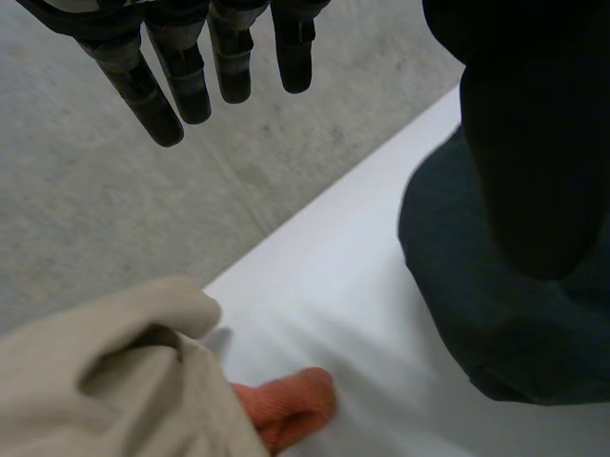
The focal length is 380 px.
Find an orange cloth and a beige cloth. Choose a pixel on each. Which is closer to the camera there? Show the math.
Orange cloth: at (291, 405), depth ~ 23.8 cm
Beige cloth: at (106, 382), depth ~ 21.0 cm
Depths: 21.0 < 23.8
Closer: beige cloth
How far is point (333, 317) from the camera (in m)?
0.333
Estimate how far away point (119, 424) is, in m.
0.182
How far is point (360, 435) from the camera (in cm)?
22.4
